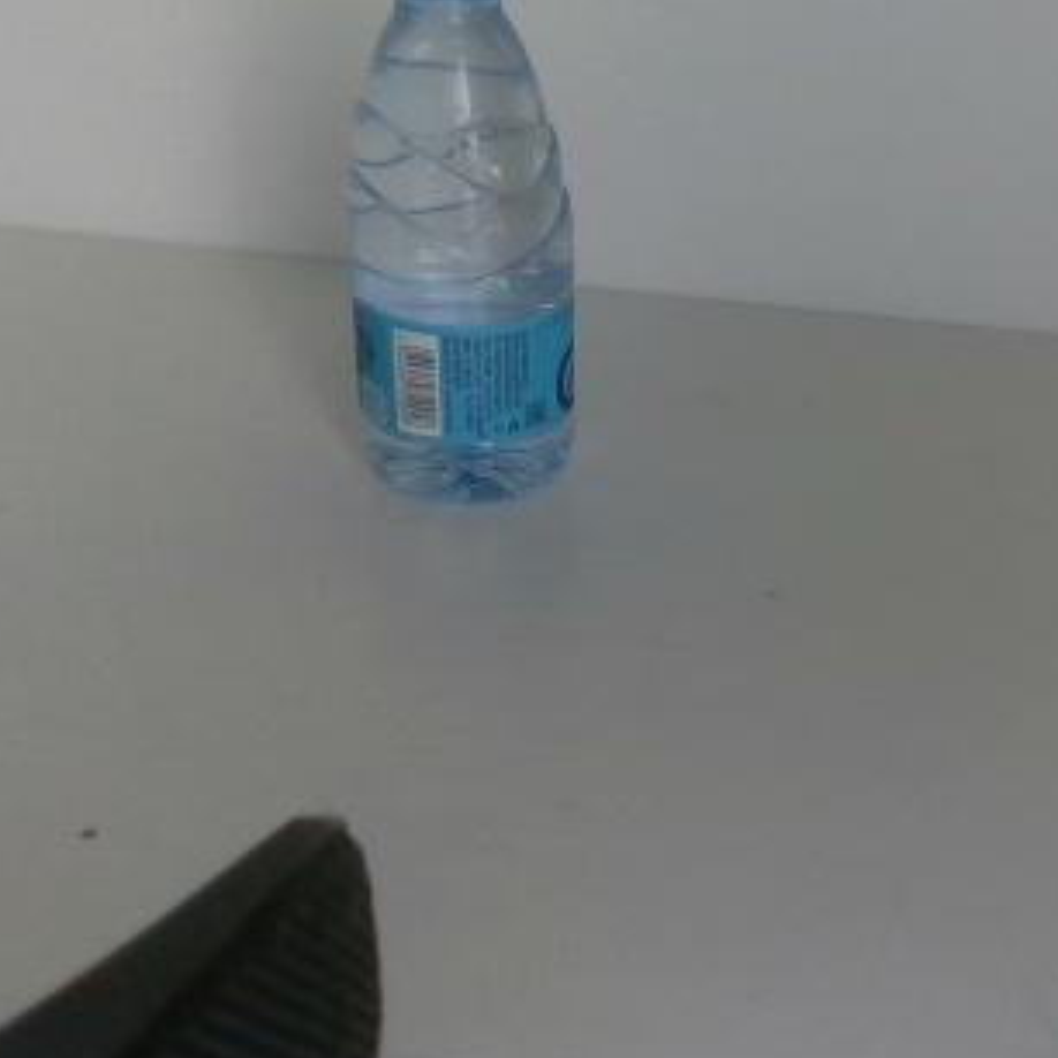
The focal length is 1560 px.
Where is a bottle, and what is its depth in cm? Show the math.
Pixel: (454, 191)
Edges: (351, 214), (568, 202)
Size in the image = √((568 − 351)² + (214 − 202)²) = 217 px
Actual size ≈ 6.4 cm
Depth = focal length × actual size / size in the image = 1560 × 6.4 / 217 = 46.0 cm
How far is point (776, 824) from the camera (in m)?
0.37
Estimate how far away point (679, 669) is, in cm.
42.5
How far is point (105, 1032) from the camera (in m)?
0.08
